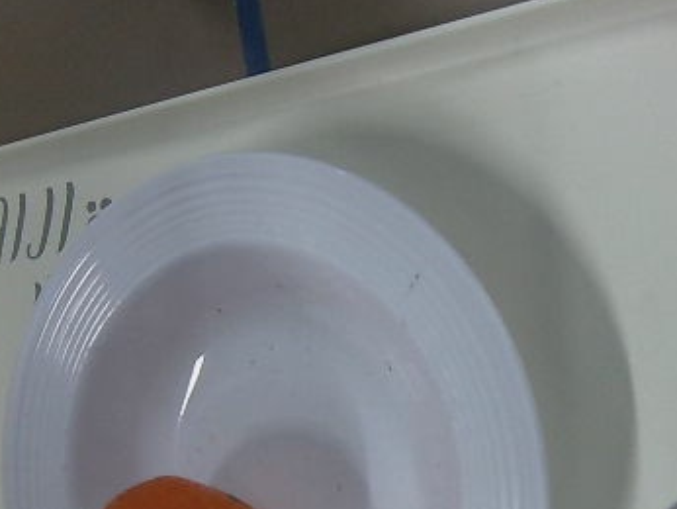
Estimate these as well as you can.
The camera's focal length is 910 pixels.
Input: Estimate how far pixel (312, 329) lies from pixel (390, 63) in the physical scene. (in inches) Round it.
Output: ~4 inches
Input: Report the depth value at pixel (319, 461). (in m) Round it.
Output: Approximately 0.32 meters.
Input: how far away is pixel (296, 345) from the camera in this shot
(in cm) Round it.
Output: Depth: 33 centimeters.
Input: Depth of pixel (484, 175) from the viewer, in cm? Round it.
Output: Approximately 30 centimeters.
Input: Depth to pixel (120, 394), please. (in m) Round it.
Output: It's about 0.37 meters away.
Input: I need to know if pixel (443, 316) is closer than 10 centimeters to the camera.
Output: No.
